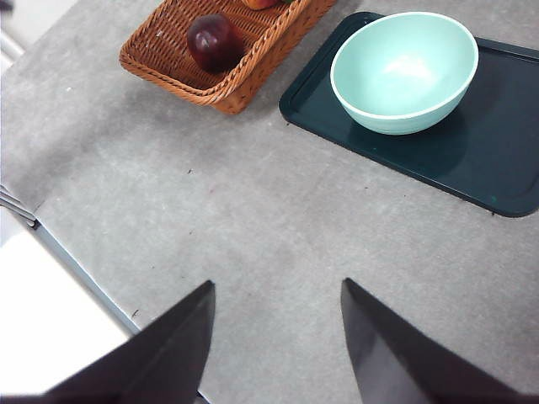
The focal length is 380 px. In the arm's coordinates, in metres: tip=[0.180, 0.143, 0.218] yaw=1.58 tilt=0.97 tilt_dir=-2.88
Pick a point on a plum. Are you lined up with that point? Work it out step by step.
Plum: at (216, 42)
Going straight down, the gripper lands at: (368, 374)
Error right in the image ≈ -0.122 m
Error up in the image ≈ 0.349 m
Image right, in the arm's axes = (cos(yaw), sin(yaw)) = (cos(1.58), sin(1.58)) = (-0.009, 1.000)
Image up, in the arm's axes = (-sin(yaw), cos(yaw)) = (-1.000, -0.009)
Move = error right × image right + error up × image up = -0.122 × (-0.009, 1.000) + 0.349 × (-1.000, -0.009) = (-0.348, -0.125) m
New position = tip + move = (0.180, 0.143) + (-0.348, -0.125) = (-0.168, 0.018) m
Distance to move = √((-0.348)² + (-0.125)²) = 0.370 m
Lined up (within 0.02 m)? 0.370 ≥ 0.02, so no
